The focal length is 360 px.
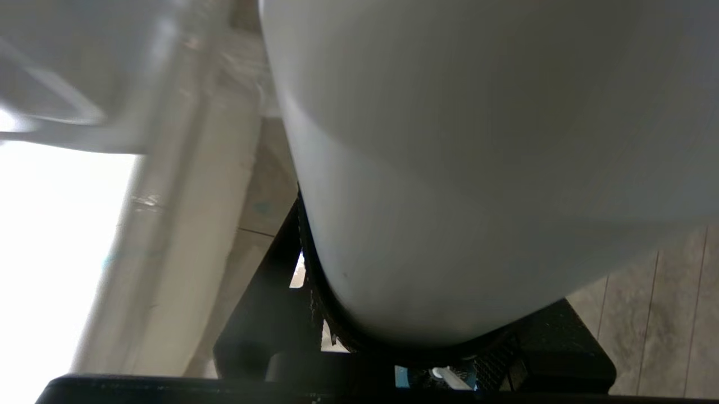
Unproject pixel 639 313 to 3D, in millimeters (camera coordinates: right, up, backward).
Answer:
(437, -174, -559)

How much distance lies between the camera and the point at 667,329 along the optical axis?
556 millimetres

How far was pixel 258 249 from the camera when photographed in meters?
0.557

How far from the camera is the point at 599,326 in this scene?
557mm

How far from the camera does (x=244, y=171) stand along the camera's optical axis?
56.1 centimetres

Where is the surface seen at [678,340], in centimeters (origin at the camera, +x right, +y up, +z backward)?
(49.2, -21.4, -55.3)

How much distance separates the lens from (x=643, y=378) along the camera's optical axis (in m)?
0.545

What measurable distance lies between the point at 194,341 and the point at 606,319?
631 mm

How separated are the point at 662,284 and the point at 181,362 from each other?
2.461 ft

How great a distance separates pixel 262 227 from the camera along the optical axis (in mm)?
560

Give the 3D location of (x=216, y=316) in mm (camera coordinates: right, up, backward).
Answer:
(-218, -171, -540)

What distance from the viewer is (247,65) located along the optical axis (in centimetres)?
58.5

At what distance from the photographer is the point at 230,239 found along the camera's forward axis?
55.3 centimetres

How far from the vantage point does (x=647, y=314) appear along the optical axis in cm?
56.0
